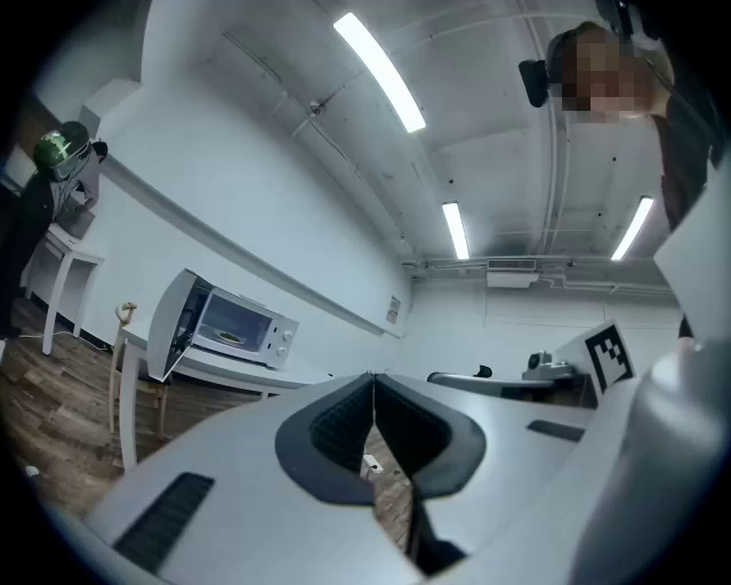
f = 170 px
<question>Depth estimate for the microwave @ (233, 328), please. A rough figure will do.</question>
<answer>0.8m</answer>
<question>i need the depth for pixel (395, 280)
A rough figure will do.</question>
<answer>3.6m</answer>
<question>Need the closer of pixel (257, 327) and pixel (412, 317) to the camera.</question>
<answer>Pixel (257, 327)</answer>
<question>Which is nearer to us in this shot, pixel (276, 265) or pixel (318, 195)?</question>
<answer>Pixel (276, 265)</answer>
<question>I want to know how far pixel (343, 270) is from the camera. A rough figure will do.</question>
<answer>2.5m</answer>
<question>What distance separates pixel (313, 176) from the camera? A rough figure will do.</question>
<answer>2.0m</answer>
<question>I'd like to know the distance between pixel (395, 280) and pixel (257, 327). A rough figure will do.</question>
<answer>3.1m</answer>
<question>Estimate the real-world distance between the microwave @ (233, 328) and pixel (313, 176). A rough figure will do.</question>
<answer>2.1m</answer>
